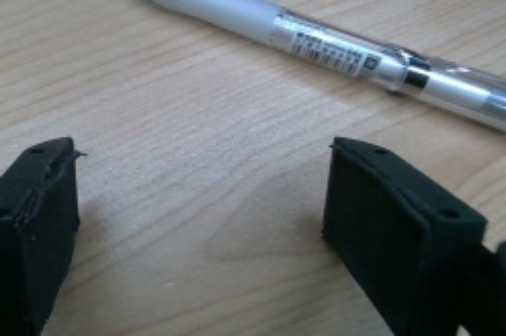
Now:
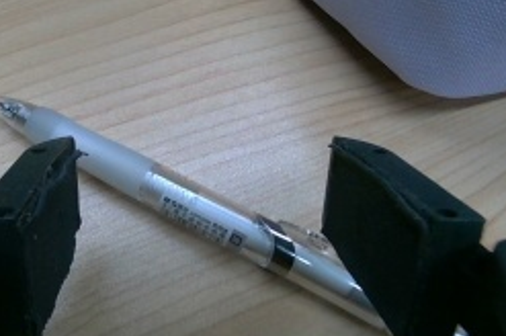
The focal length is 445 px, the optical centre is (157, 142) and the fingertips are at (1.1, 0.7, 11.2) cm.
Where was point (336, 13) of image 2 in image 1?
out of view
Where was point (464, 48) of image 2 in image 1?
out of view
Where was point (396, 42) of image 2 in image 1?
out of view
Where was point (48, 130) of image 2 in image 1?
out of view
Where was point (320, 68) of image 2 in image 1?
out of view
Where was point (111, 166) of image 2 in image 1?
[241, 18]
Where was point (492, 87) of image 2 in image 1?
out of view
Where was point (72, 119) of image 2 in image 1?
out of view
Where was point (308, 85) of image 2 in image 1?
out of view
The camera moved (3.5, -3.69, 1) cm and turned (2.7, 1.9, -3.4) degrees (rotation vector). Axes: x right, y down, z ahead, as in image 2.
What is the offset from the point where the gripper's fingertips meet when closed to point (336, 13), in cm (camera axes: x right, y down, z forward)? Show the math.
In image 1: out of view, so can't triangulate
Estimated depth ~ 15.4 cm
Right of the camera = (x - centre x) * depth / focal length = (336 - 157) * 15.4 / 445 = 6.2 cm
Down from the camera = (y - centre y) * depth / focal length = (13 - 142) * 15.4 / 445 = -4.5 cm
Offset = (right, down, depth) - fingertips = (6.2, -4.5, 15.4) - (1.1, 0.7, 11.2) = (5.1, -5.2, 4.2) cm
Between the fingers? no
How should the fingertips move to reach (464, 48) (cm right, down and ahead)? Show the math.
In image 1: out of view, so can't triangulate
Estimated depth ~ 12.2 cm
Right of the camera = (x - centre x) * depth / focal length = (464 - 157) * 12.2 / 445 = 8.4 cm
Down from the camera = (y - centre y) * depth / focal length = (48 - 142) * 12.2 / 445 = -2.6 cm
Offset = (right, down, depth) - fingertips = (8.4, -2.6, 12.2) - (1.1, 0.7, 11.2) = (7.3, -3.3, 1.0) cm
Between the fingers? no
